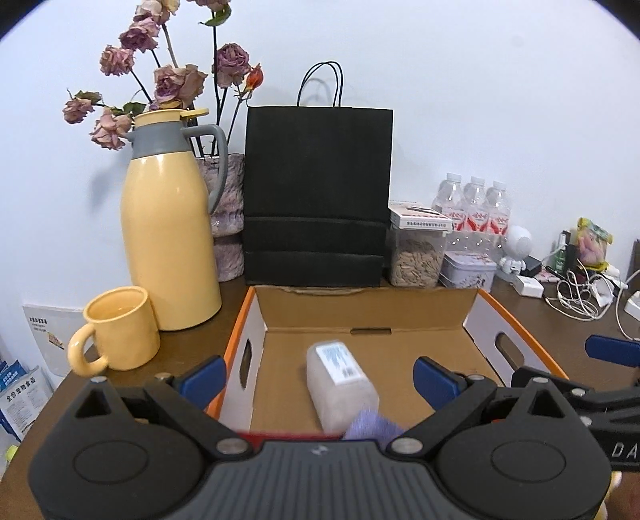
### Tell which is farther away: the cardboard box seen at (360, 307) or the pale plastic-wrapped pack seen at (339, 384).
The cardboard box lies farther out.

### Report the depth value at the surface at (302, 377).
Estimated at 33.0cm.

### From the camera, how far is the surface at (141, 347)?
31.9cm or so.

